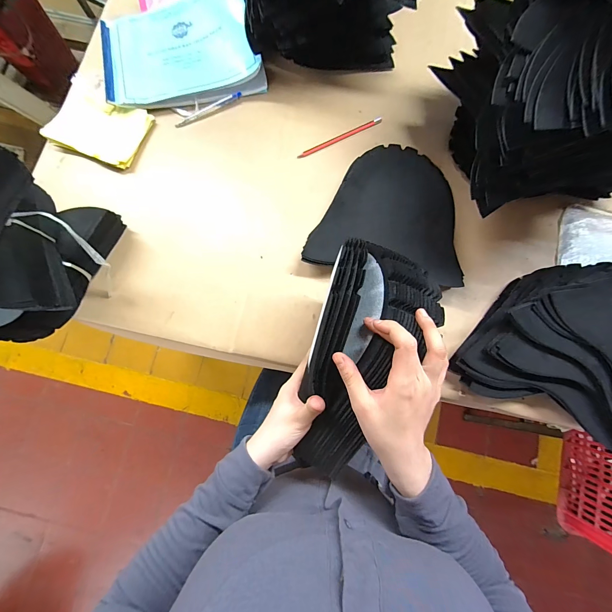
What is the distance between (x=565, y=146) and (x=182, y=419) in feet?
4.277

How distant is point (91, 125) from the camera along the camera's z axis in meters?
0.534

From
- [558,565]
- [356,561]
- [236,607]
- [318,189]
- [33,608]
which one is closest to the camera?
[236,607]

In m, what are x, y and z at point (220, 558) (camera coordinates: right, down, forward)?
(-0.064, 0.190, 0.220)

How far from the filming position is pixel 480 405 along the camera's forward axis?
1.559 feet

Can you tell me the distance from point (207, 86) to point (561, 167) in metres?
0.581

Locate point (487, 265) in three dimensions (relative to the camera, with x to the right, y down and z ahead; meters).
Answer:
(0.317, -0.071, 0.511)

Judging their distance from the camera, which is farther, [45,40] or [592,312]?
[45,40]

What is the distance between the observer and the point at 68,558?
1.047m

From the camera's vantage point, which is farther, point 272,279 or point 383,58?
point 383,58

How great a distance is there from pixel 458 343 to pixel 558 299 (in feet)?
0.484

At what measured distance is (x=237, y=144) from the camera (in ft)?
1.806

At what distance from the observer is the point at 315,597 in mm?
198

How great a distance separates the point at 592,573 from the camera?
1.110 metres

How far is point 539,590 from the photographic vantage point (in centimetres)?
107.5

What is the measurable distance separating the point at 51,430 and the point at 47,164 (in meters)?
1.094

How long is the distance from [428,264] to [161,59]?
62.0 centimetres

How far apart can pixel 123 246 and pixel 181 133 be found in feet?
0.790

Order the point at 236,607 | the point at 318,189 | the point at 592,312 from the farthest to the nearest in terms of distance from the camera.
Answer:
the point at 318,189
the point at 592,312
the point at 236,607

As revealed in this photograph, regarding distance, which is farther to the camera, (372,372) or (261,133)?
(261,133)

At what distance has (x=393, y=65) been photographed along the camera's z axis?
57.2cm

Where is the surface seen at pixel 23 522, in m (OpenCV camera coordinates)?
(-1.043, 0.800, 1.085)

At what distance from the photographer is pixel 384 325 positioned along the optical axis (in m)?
0.277
